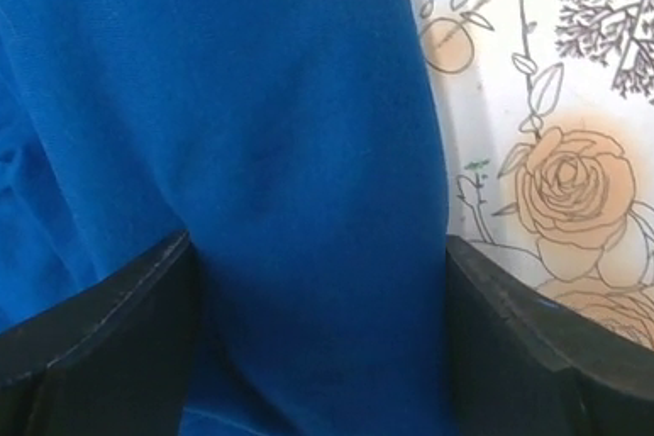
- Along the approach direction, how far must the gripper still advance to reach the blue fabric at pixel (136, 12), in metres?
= 0.023
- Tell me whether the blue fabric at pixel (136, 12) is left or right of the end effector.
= left
